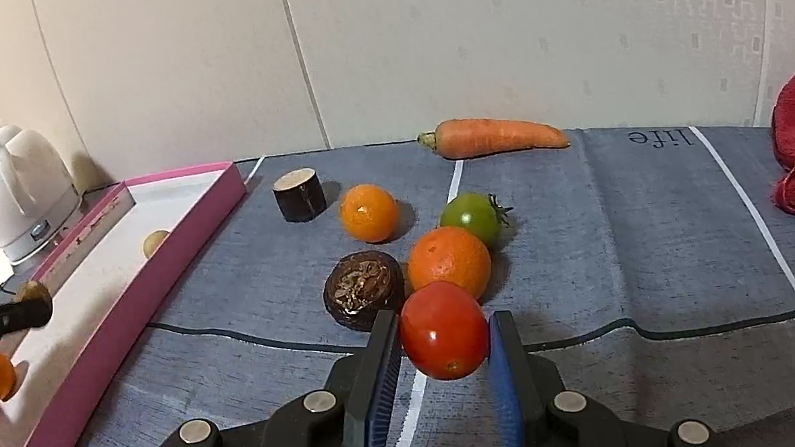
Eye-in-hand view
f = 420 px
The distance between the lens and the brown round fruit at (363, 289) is 18.9 cm.
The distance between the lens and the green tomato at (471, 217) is 20.8 cm.
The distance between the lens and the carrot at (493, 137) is 29.9 cm.
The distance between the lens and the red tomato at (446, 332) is 11.0 cm.
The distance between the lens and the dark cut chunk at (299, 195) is 27.2 cm.
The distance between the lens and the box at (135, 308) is 20.5 cm.
